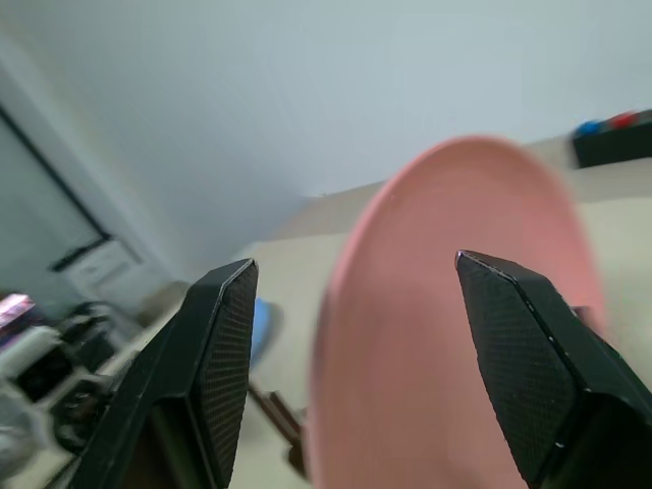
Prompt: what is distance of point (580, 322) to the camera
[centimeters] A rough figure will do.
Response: 7cm.

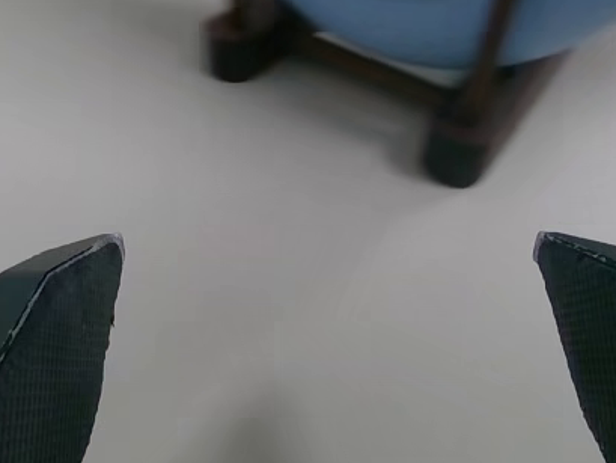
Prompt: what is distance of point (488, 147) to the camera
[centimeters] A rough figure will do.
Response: 20cm.

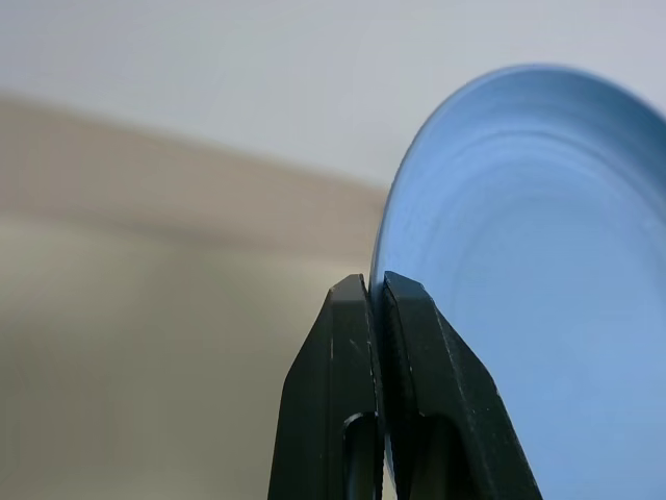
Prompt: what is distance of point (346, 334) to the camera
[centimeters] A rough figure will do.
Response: 7cm.

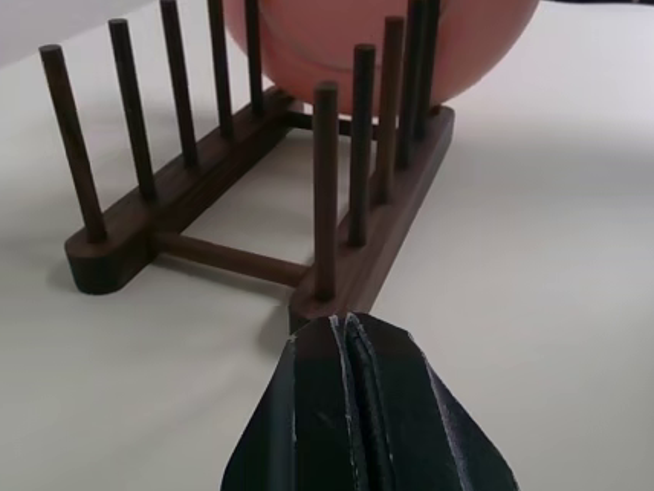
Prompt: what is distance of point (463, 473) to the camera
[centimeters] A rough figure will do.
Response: 6cm.

